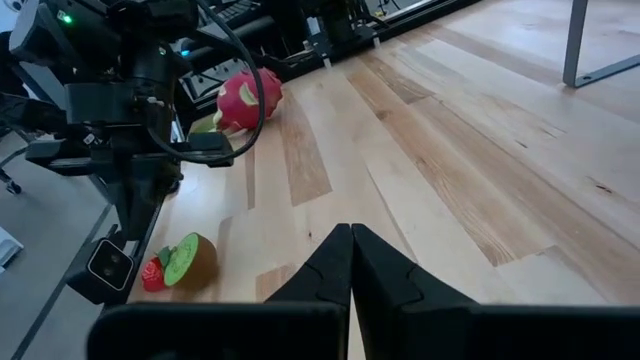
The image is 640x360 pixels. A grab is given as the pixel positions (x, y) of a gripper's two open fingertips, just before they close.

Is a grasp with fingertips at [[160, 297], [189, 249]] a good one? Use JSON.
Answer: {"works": true}

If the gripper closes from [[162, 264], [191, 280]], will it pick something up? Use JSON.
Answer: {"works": false, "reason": "finger_hits_object"}

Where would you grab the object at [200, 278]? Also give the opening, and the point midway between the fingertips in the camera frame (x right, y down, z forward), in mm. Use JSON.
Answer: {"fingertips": [[160, 314], [209, 238]], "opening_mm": 86, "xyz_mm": [-128, 87, 310]}

